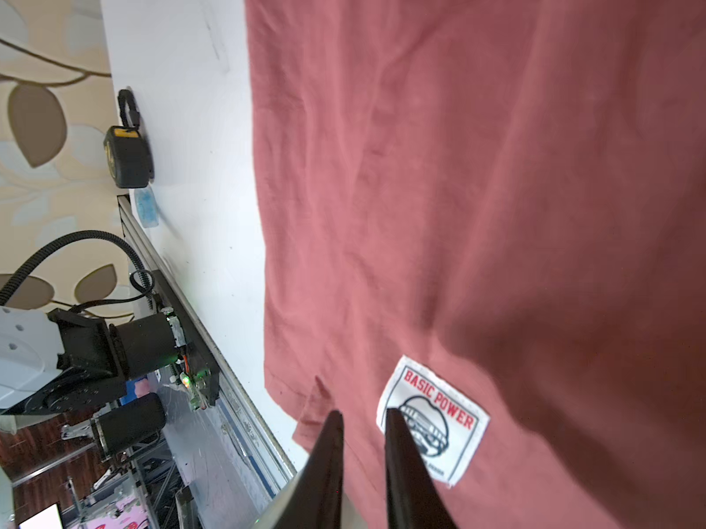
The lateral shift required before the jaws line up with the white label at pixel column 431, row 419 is 29 millimeters right.
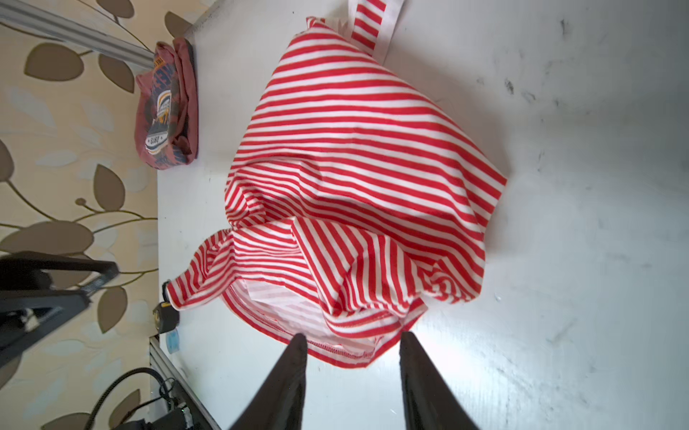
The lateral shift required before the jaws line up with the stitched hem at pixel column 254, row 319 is 122 millimeters left.
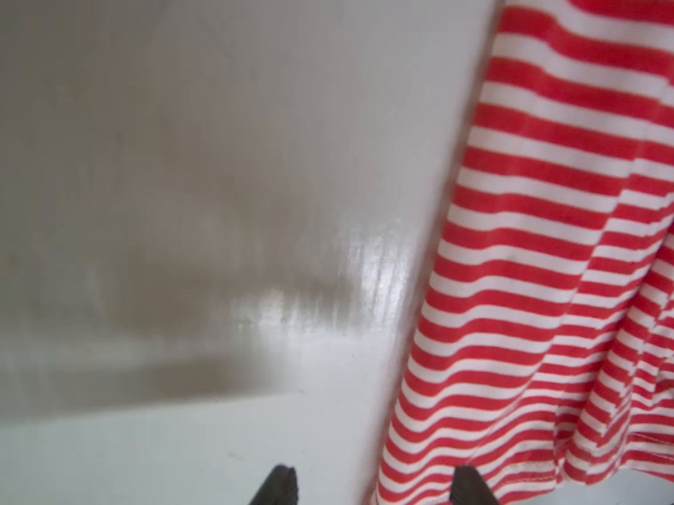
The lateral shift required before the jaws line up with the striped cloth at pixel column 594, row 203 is 64 millimeters right.
